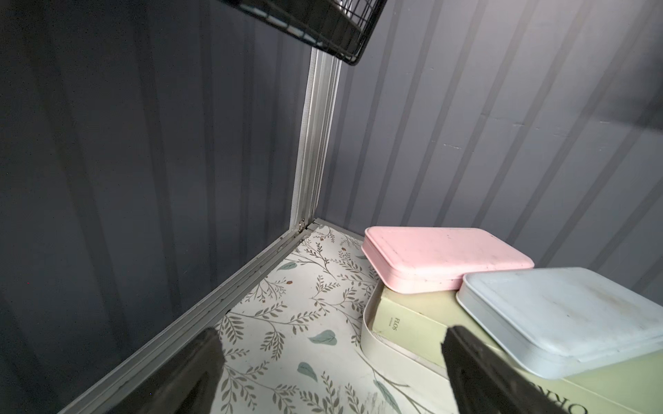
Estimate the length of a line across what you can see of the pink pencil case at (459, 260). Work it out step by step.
Real size ≈ 19.7 cm
Endpoints: (368, 259), (533, 262)
Size in pixels = √((533 - 368)² + (262 - 259)²) = 165 px
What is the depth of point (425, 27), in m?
0.34
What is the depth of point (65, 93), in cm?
15.3
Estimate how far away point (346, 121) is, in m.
0.44
